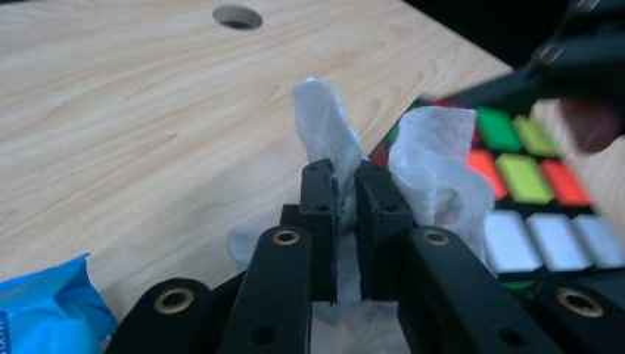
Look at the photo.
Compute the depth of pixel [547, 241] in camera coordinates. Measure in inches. Looks like 3.1 in.
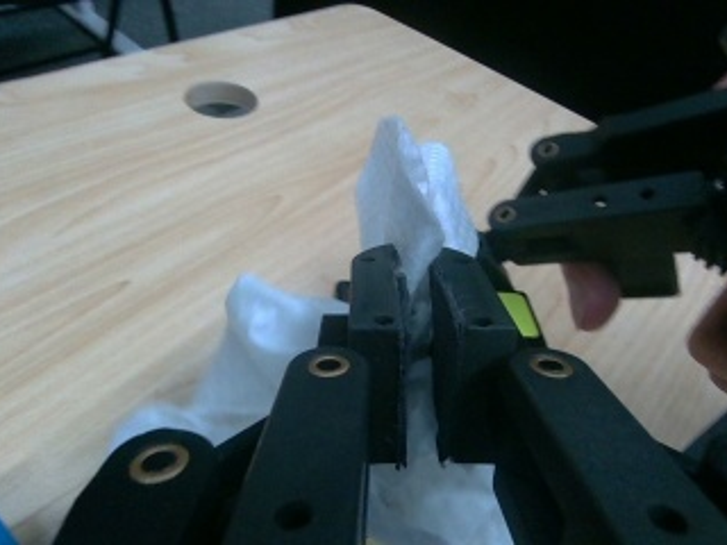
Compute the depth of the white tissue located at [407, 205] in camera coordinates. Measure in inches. Looks like 4.0 in.
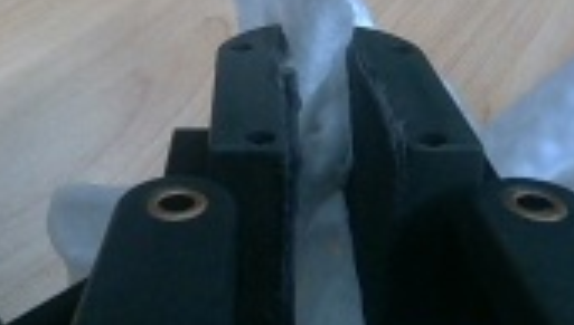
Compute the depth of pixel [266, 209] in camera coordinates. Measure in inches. Looks like 3.1 in.
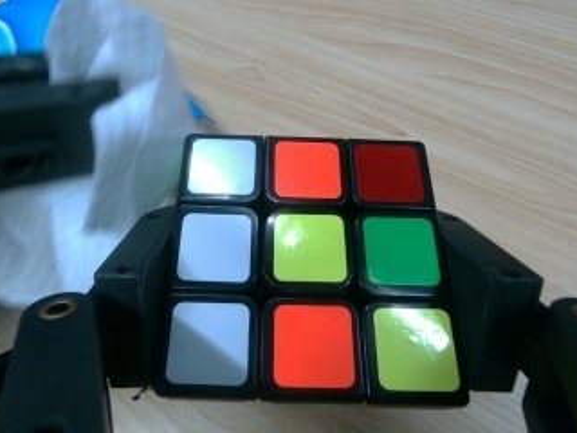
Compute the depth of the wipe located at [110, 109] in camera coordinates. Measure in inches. Looks like 3.5 in.
